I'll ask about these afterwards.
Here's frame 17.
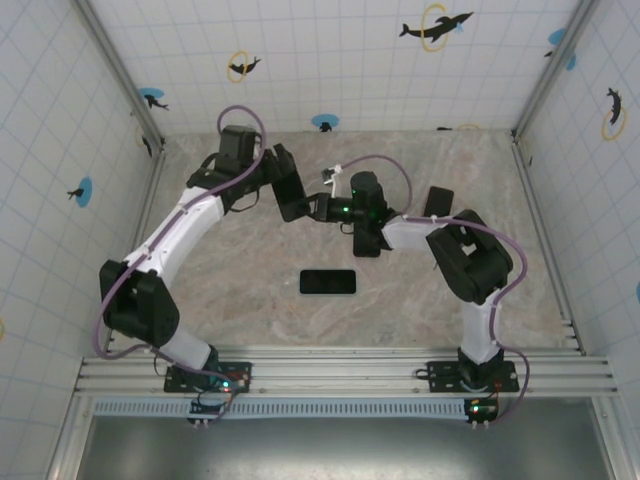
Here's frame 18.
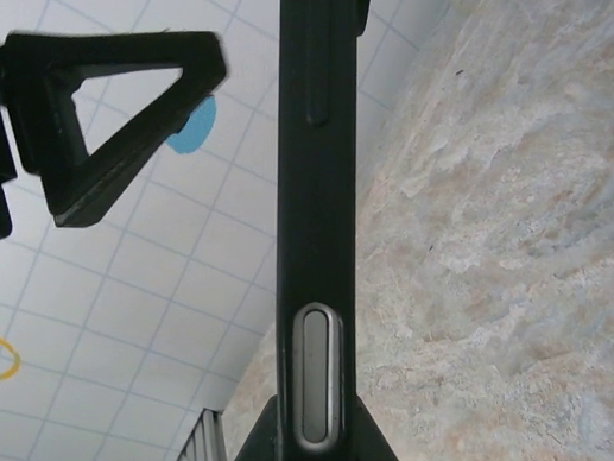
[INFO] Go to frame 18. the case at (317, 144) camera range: 6.0 cm
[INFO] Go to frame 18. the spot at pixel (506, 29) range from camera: 40.1 cm
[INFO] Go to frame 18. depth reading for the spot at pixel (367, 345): 38.2 cm
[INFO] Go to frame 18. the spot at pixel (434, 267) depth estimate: 34.9 cm
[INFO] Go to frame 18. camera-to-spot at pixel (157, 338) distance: 62.0 cm
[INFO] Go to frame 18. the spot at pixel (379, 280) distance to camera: 40.7 cm
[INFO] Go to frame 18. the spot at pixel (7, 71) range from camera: 15.9 cm
